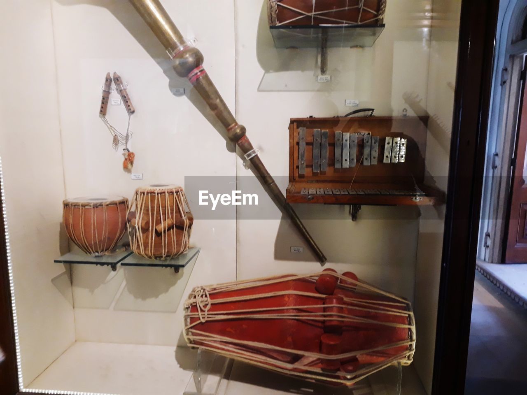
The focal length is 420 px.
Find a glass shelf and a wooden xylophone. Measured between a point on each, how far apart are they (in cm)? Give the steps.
Glass shelf: pixel (329, 33), depth: about 141.9 cm
Wooden xylophone: pixel (359, 161), depth: about 146.3 cm
Offset across the image: about 44.3 cm
Depth offset = 146.3 - 141.9 = 4.4 cm
Total distance = sqrt(offset across the image^2 + depth offset^2) = sqrt(44.3^2 + 4.4^2) = 44.5 cm
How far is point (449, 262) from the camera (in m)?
1.252
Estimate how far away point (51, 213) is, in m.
1.603
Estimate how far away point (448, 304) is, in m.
1.267
